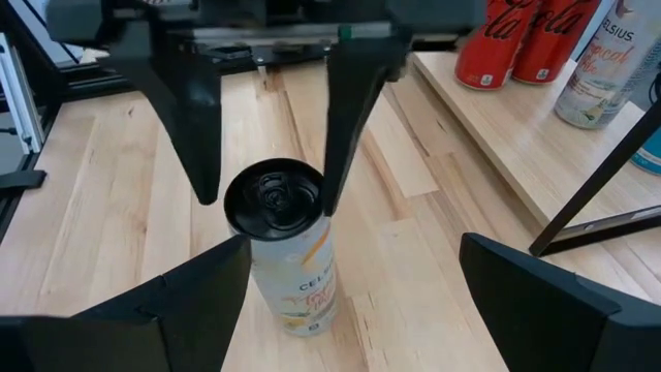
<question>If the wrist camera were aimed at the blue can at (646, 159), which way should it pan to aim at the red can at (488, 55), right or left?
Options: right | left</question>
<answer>left</answer>
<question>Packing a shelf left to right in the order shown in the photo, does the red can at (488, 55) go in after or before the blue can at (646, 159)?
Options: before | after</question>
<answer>before</answer>
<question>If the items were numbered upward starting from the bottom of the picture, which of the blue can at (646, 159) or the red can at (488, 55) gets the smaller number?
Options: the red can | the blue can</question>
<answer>the blue can</answer>
